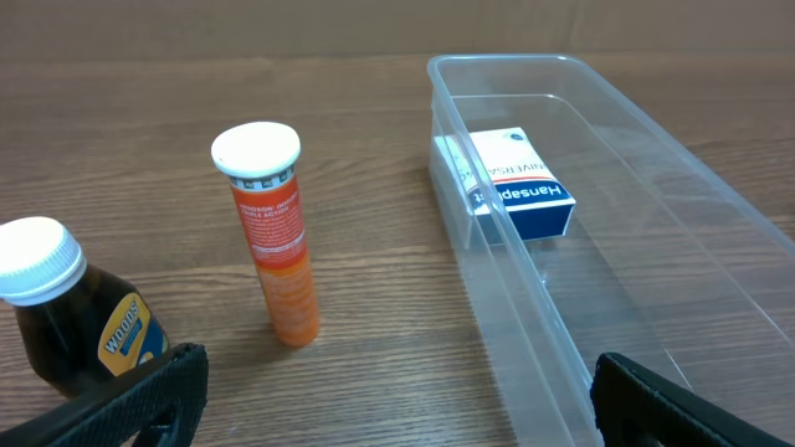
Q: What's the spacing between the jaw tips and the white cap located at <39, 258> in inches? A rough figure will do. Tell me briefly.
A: Approximately 5 inches.
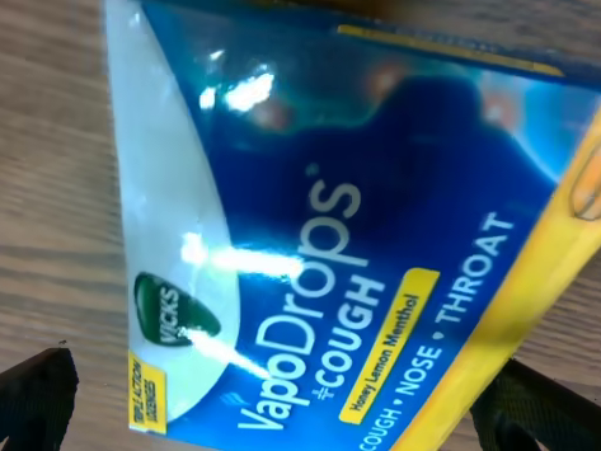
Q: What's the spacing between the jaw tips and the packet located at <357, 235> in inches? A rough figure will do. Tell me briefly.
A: Approximately 2 inches.
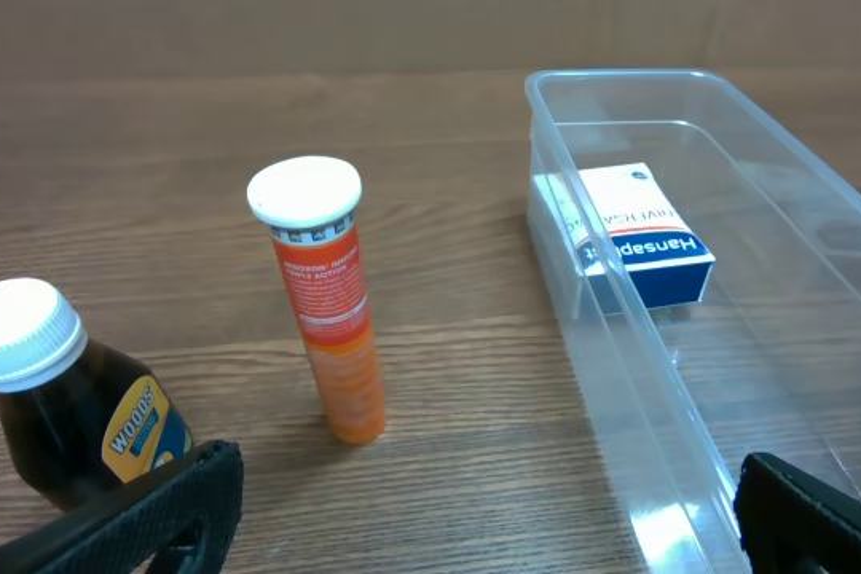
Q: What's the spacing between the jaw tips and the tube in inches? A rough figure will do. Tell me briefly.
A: Approximately 4 inches.
